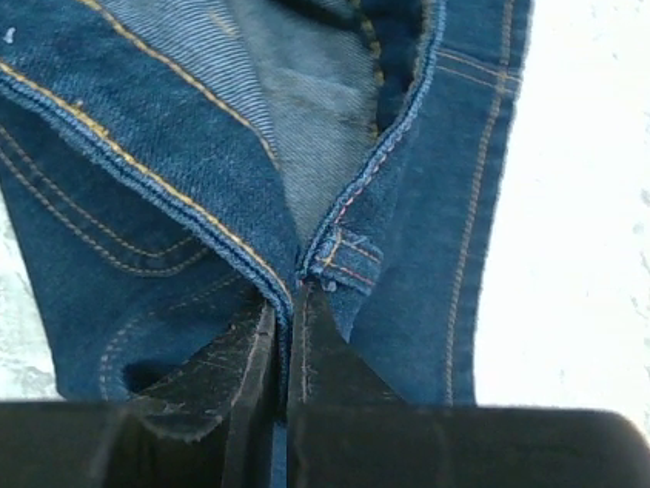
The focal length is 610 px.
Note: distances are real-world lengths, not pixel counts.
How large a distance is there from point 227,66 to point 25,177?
0.107 meters

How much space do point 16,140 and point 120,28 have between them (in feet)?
0.300

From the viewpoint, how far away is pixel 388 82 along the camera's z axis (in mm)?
190

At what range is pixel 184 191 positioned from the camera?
0.129m

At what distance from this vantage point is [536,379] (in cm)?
31.7

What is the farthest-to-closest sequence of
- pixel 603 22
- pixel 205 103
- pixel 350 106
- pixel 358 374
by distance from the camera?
pixel 603 22
pixel 350 106
pixel 205 103
pixel 358 374

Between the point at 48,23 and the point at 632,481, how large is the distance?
14.8 centimetres

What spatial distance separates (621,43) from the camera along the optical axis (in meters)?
0.302

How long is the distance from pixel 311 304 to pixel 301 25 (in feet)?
0.343

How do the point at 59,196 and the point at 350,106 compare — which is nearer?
the point at 350,106

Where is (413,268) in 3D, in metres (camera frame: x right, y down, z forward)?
(0.036, 0.010, 0.250)

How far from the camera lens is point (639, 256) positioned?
324mm

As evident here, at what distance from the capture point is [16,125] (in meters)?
0.212

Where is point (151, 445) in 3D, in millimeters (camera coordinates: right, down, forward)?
(-11, 13, 40)

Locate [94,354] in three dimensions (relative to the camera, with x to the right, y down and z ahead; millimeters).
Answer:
(-86, 41, 226)

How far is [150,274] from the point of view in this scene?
0.218 metres

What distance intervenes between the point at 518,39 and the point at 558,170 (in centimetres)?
7.7

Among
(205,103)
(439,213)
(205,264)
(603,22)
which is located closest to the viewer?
(205,103)

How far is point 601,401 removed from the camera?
1.086 ft

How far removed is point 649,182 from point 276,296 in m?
0.265

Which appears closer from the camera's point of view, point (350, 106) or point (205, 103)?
point (205, 103)

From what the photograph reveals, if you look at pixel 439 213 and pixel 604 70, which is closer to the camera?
pixel 439 213

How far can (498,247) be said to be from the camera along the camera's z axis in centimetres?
29.9
